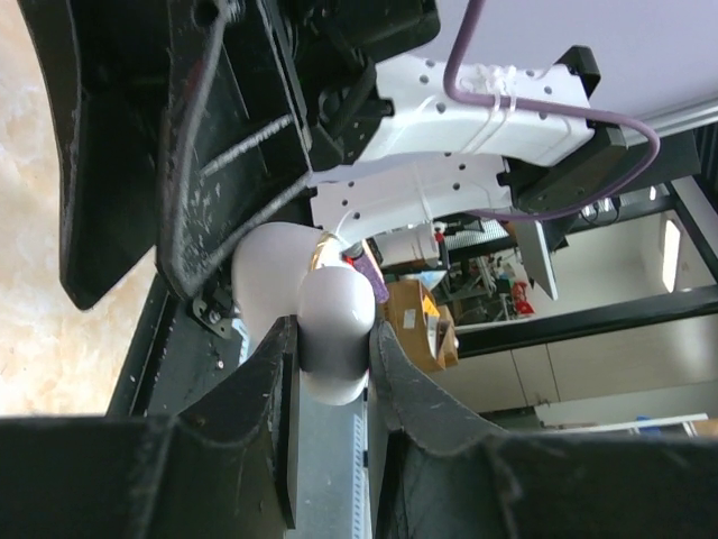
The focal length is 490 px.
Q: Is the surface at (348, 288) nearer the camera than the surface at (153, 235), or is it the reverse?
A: surface at (348, 288)
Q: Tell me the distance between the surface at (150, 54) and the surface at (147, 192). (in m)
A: 0.049
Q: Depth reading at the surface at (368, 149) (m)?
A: 0.330
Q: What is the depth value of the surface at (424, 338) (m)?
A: 3.273
